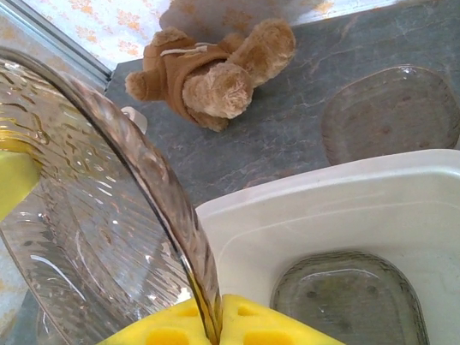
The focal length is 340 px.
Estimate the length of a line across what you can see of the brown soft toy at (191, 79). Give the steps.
Physical size ≈ 22.5 cm
Edges: (126, 85), (279, 72)
Size in pixels = sqrt((279 - 126)^2 + (85 - 72)^2) = 154 px
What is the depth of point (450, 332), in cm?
29.8
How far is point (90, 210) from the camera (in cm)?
15.0
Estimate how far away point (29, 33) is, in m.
0.71
